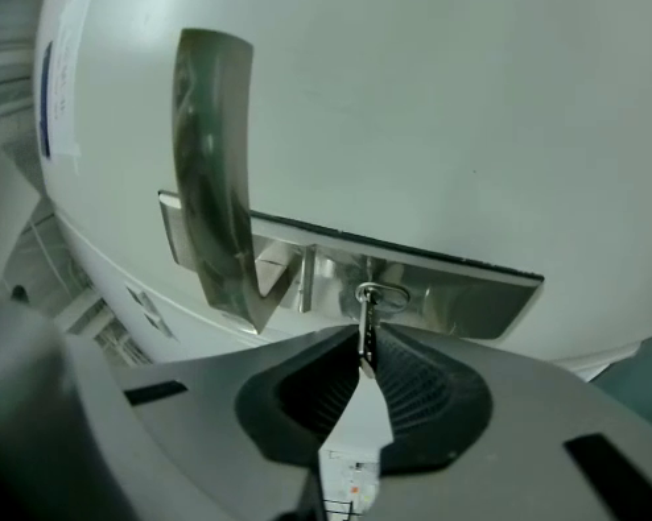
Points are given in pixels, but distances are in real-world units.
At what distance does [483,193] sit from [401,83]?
8.2 centimetres

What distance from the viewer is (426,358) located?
0.232 feet

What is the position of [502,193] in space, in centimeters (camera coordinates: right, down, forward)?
(10.8, -3.9, 8.9)

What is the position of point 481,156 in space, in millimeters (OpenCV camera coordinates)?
(88, -59, 83)

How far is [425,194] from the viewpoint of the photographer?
105 mm

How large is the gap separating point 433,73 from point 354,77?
0.044 m

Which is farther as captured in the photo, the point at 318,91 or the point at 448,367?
the point at 318,91

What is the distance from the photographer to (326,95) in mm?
90

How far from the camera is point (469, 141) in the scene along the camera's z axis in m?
0.081

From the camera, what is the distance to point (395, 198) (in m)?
0.112

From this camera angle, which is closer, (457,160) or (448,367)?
(448,367)

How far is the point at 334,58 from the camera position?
77mm

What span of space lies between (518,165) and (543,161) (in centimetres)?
2.0

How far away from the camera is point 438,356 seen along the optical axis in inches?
2.67

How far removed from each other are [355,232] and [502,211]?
101 millimetres

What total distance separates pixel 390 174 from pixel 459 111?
0.181 ft

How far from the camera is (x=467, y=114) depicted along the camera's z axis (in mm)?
73

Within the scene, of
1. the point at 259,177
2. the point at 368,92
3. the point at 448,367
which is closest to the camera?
the point at 448,367

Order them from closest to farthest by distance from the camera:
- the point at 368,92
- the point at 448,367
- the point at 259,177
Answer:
the point at 448,367 < the point at 368,92 < the point at 259,177

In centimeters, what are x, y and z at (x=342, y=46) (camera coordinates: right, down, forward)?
(0.3, -11.4, 7.2)

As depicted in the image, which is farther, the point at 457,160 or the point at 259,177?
the point at 259,177

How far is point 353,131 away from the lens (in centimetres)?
9.7

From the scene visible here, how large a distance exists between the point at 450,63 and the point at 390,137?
0.055 meters
